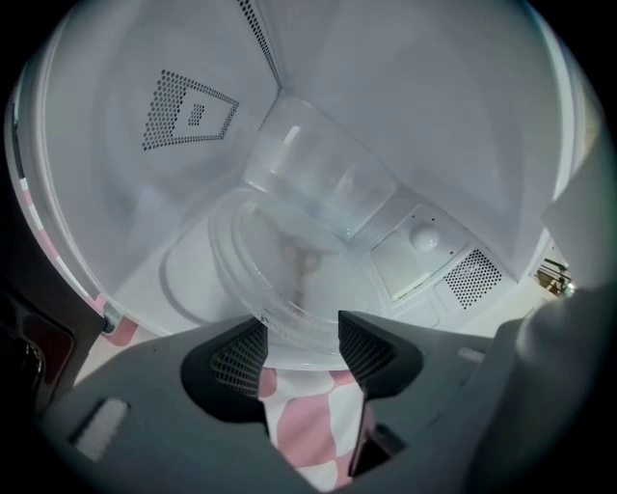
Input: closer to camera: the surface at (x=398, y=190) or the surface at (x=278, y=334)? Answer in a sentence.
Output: Of the surface at (x=398, y=190) and the surface at (x=278, y=334), the lower depth value goes to the surface at (x=278, y=334).
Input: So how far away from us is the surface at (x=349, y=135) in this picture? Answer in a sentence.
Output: Measured from the camera, the surface at (x=349, y=135) is 203 mm away.
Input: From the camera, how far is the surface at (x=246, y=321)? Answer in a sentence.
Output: The camera sees the surface at (x=246, y=321) at a depth of 79 mm.
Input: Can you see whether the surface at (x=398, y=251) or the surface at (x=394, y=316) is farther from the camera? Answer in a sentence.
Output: Of the pair the surface at (x=398, y=251) and the surface at (x=394, y=316), the one farther out is the surface at (x=398, y=251).
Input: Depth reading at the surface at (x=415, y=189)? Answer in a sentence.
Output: The camera depth at the surface at (x=415, y=189) is 195 mm.
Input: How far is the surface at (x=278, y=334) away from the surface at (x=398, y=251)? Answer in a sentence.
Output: The surface at (x=398, y=251) lies at a distance from the surface at (x=278, y=334) of about 197 mm.
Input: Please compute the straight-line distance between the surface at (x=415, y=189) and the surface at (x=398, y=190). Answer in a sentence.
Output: The real-world distance between the surface at (x=415, y=189) and the surface at (x=398, y=190) is approximately 46 mm.
